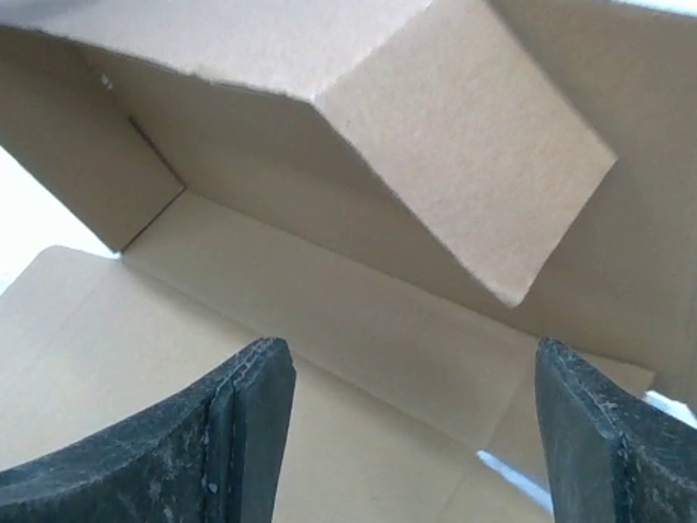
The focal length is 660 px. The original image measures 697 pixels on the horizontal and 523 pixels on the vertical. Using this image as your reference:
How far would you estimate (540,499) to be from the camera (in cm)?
25.8

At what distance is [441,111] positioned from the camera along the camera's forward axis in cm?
14.0

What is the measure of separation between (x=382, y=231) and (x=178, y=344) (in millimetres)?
138

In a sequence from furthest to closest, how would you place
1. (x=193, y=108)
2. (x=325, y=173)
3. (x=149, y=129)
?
(x=149, y=129)
(x=193, y=108)
(x=325, y=173)

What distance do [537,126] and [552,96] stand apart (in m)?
0.011

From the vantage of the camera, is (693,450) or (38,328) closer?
(693,450)

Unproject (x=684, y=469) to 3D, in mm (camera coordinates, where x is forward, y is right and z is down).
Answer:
(70, 38, 24)

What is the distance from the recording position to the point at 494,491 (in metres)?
0.265

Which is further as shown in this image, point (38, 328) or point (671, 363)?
point (38, 328)

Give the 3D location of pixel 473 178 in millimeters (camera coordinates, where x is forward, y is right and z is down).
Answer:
(139, 27, -18)

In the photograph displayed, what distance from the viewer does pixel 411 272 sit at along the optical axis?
320mm

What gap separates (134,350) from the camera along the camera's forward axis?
1.226 ft

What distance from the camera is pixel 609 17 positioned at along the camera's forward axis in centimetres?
13.4

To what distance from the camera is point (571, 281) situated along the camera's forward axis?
23.0 centimetres

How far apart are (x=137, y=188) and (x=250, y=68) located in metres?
0.287

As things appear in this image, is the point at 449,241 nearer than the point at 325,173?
Yes

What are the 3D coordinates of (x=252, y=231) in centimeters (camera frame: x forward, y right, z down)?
(39.3, -5.4, -1.8)

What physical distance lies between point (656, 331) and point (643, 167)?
85mm

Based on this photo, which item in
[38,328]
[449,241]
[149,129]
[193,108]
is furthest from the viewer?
[38,328]

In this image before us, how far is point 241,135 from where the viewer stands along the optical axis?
0.302 m

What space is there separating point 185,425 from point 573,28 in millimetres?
114

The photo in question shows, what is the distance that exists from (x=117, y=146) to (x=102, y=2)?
20.9 cm

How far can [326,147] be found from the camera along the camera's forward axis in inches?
10.35
